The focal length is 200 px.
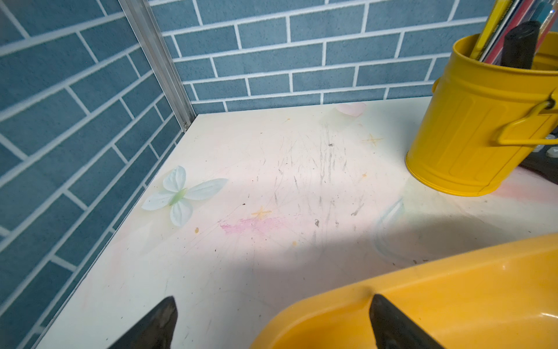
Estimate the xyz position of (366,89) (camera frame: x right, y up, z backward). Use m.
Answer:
(0.180, 0.175, -0.374)

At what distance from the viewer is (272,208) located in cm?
23.3

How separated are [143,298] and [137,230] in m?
0.08

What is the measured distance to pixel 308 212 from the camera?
8.74 inches

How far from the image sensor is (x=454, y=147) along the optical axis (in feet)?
0.58

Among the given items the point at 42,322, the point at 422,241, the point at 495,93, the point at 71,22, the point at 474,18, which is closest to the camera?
the point at 495,93

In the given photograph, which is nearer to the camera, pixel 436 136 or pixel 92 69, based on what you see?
pixel 436 136

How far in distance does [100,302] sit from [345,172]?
0.30 m

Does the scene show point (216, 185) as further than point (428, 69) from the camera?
No

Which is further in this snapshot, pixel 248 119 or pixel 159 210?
pixel 248 119

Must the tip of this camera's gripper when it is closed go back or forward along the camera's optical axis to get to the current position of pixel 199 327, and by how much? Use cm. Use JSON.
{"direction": "forward", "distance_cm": 7.1}

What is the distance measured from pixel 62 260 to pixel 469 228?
0.47 metres

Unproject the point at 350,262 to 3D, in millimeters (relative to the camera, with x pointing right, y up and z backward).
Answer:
(72, -66, -180)

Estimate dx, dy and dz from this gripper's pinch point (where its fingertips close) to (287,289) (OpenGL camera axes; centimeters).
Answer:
(1.3, -3.5, -7.8)

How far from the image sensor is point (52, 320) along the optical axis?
0.24 m

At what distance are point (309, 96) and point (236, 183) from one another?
0.24 meters

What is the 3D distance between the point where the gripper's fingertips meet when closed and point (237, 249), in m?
0.12

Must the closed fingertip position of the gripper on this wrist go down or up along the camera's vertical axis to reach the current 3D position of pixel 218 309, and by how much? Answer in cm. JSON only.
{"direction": "down", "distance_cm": 5.1}

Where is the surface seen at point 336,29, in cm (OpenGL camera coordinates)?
(10.3, 23.8, -31.5)

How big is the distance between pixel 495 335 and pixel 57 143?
479 mm

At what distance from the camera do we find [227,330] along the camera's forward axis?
160 mm

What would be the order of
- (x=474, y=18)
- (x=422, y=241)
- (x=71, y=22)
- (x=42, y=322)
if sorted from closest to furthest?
(x=422, y=241), (x=42, y=322), (x=71, y=22), (x=474, y=18)

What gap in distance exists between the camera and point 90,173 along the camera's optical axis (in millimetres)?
294

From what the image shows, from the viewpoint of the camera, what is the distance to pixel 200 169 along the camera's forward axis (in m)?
0.30

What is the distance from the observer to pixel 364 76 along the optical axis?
359 mm

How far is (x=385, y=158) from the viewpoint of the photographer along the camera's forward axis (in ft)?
0.86

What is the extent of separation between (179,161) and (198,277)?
0.19 meters
